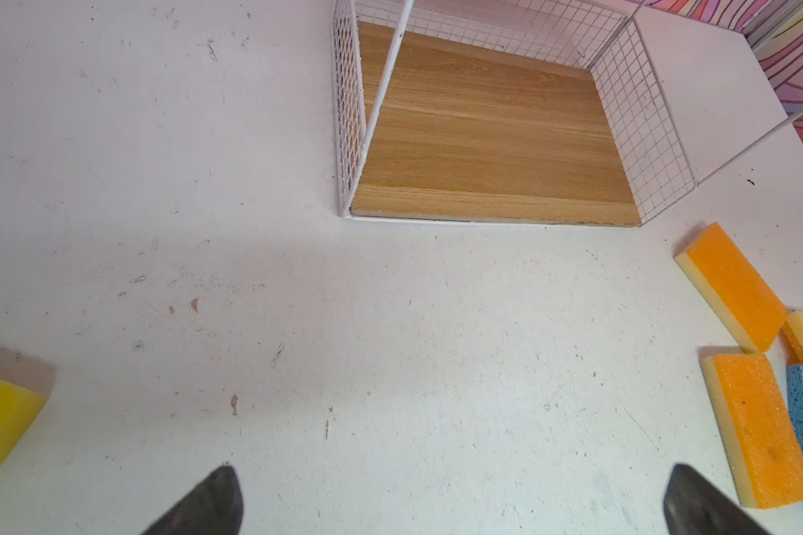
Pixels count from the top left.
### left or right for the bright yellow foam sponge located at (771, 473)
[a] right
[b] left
[a]

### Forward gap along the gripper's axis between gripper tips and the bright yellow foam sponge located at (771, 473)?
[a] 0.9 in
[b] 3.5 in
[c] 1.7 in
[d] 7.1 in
[d]

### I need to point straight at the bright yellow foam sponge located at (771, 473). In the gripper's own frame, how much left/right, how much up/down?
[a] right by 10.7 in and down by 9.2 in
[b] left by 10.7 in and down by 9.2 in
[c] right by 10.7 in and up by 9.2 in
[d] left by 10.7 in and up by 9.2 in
[a]

